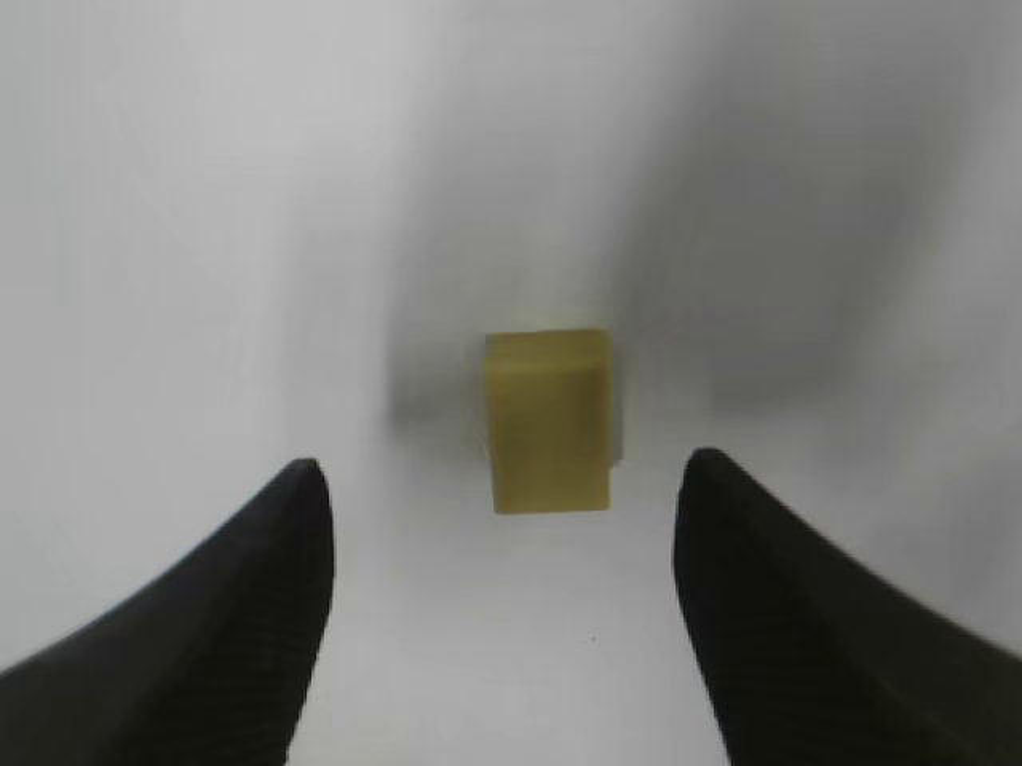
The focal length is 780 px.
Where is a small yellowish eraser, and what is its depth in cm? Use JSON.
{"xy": [548, 379], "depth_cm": 12.6}
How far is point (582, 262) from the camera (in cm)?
12.7
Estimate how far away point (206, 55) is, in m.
0.11
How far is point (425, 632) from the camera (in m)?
0.17
